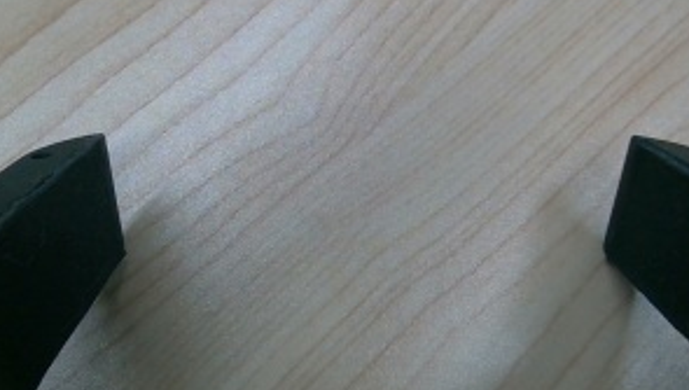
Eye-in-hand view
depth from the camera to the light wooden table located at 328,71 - 0.114 m
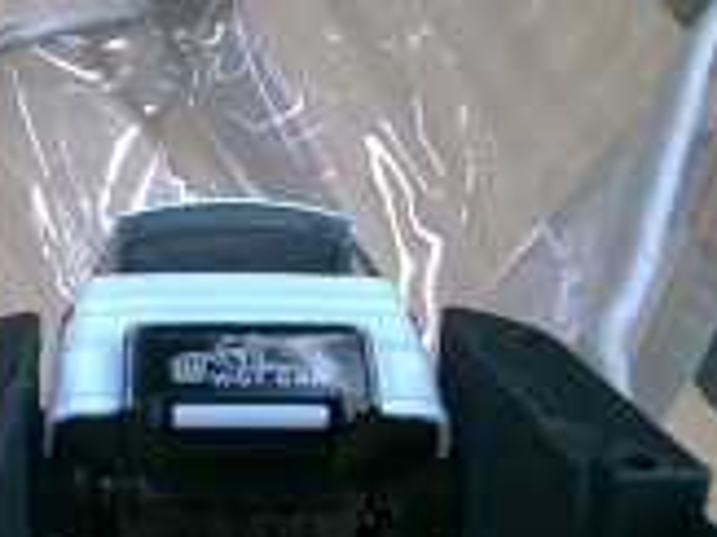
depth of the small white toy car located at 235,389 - 0.091 m
